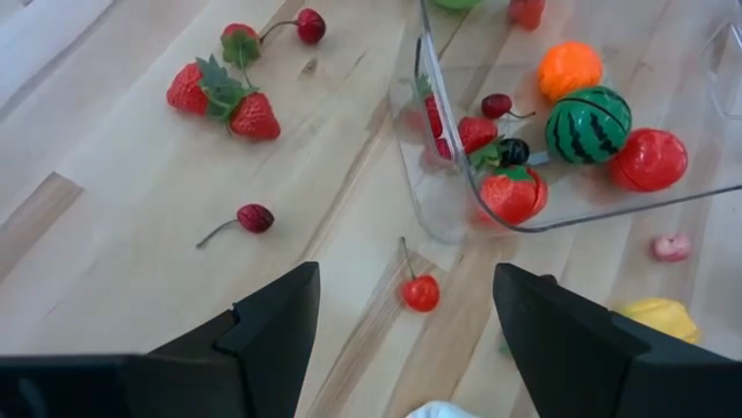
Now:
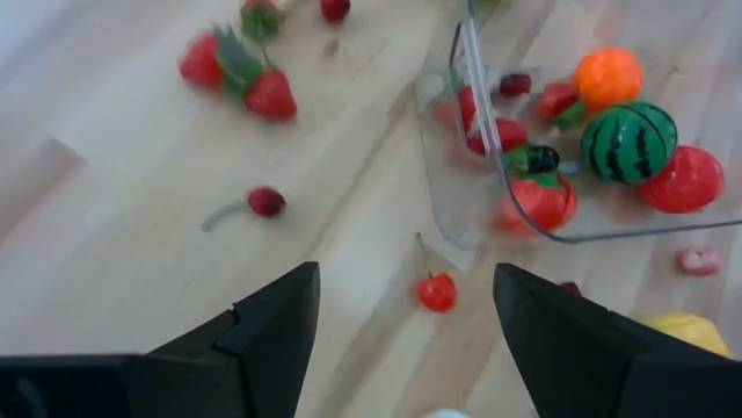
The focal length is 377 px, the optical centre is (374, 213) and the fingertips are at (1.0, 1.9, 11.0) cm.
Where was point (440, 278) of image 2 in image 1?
[423, 279]
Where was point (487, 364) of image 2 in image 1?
[471, 359]
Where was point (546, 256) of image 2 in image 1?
[527, 246]
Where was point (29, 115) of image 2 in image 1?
[30, 152]
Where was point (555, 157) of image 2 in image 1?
[525, 149]
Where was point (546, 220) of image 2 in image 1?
[517, 213]
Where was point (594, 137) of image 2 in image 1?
[555, 126]
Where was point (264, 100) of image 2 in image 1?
[248, 122]
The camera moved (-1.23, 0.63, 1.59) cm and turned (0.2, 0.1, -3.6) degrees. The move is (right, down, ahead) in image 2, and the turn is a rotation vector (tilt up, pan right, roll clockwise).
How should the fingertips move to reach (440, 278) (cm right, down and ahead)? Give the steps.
Match in image 1: (423, 279)
Lens distortion: small
Corrected for the turn = (423, 279) rotated by (-0.2, -0.1, 3.6) degrees = (418, 283)
Shift in x = 418 - 440 = -22 px
Pixels from centre = 418 - 374 = 44 px
Depth = (focal length × move right - pixels from centre × move ahead) / shift = (377 × (-1.23) - 44 × 1.59) / (-22) = (-463.71 - 69.96) / (-22) = -533.67 / (-22) = 24.3 cm
Right of the camera = (x - centre x) × depth / focal length = (440 - 374) × 24.3 / 377 = 4.3 cm
Down from the camera = (y - centre y) × depth / focal length = (278 - 213) × 24.3 / 377 = 4.2 cm
From the fingertips = (right, down, depth) - fingertips = (4.3, 4.2, 24.3) - (1.0, 1.9, 11.0) = (3.3, 2.3, 13.3) cm
Between the fingers? no
